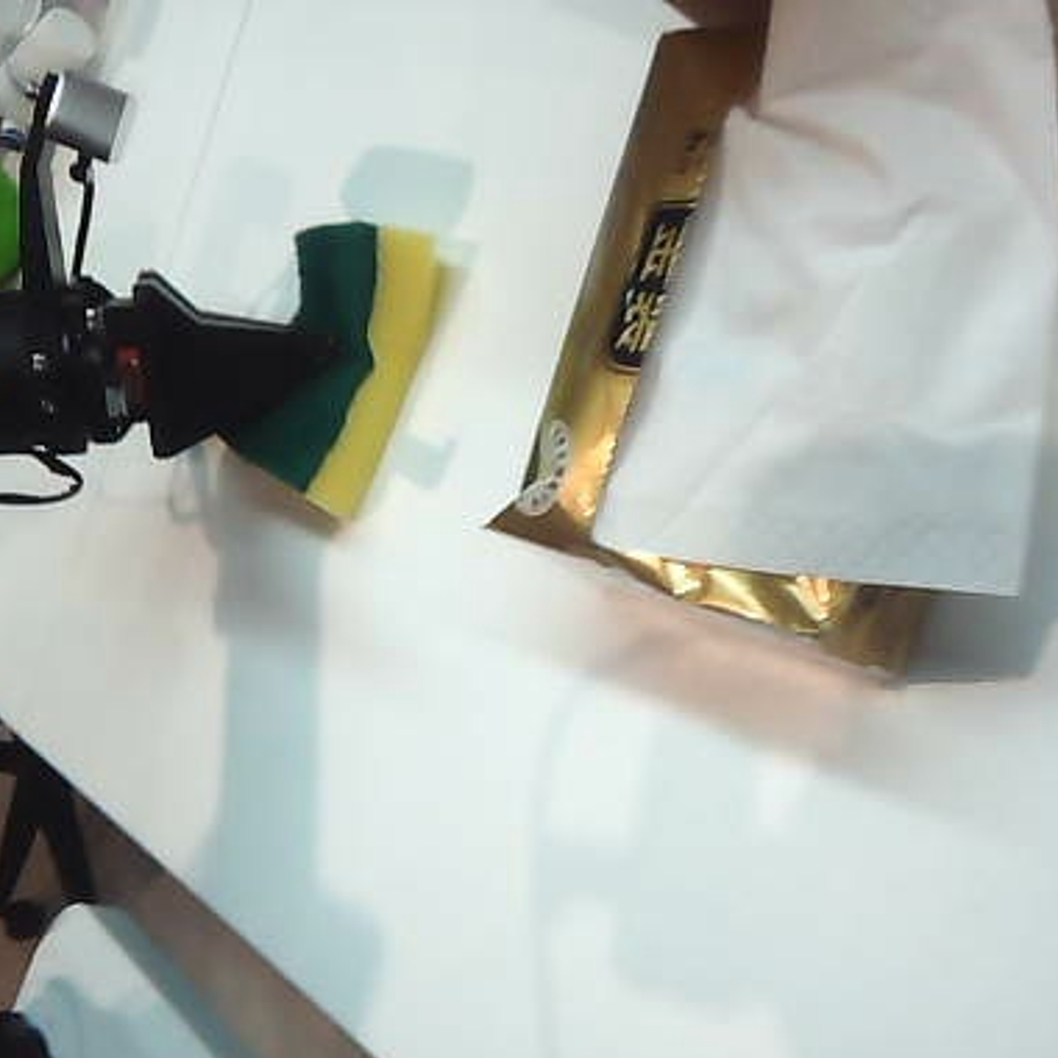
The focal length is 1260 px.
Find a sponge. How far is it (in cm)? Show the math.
Location: (368, 277)
Edge pixels: (293, 484), (383, 229)
Size in pixels = sqrt((383 - 293)^2 + (484 - 229)^2) = 270 px
Actual size: about 9.8 cm
Distance = focal length * actual size / size in pixels = 1260 * 9.8 / 270 = 45.7 cm
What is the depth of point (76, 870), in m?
2.09
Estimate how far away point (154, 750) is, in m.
0.55
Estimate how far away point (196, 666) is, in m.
0.54
